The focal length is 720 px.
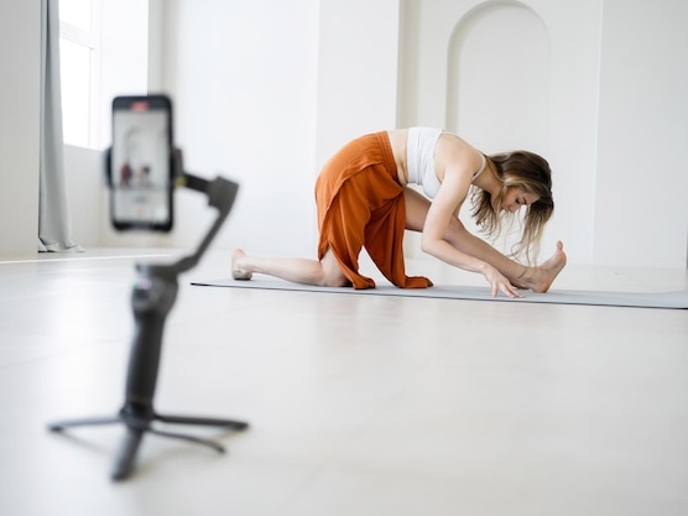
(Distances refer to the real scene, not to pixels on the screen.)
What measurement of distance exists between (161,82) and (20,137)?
2.96 meters

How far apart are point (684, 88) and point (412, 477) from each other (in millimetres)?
6130

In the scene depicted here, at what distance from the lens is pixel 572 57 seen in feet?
20.5

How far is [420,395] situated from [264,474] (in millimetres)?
359

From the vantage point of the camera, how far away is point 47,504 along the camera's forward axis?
0.56m

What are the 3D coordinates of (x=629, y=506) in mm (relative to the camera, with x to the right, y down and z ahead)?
(228, 199, 570)

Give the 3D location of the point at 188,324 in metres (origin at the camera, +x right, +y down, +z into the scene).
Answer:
(-0.33, 0.14, 1.55)

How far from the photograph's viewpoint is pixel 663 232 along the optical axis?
5966mm

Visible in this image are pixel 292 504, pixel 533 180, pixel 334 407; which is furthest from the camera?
pixel 533 180

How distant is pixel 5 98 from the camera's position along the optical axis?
4396mm

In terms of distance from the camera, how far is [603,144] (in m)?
6.01

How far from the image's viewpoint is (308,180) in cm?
682

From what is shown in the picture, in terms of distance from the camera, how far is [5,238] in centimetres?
453

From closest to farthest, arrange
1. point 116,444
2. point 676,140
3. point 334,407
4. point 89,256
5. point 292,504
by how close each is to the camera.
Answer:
point 292,504
point 116,444
point 334,407
point 89,256
point 676,140

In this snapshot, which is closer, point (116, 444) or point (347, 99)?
point (116, 444)

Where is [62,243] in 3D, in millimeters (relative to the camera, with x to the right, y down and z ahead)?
(-2039, -108, 5235)

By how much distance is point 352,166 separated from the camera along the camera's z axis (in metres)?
2.43

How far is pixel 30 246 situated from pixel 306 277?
2.85 meters

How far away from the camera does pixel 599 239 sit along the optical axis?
6073 millimetres

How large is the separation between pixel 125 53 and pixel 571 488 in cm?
705

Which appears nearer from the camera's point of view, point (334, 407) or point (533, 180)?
point (334, 407)

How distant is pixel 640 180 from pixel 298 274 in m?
4.36

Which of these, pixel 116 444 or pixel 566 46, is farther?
pixel 566 46
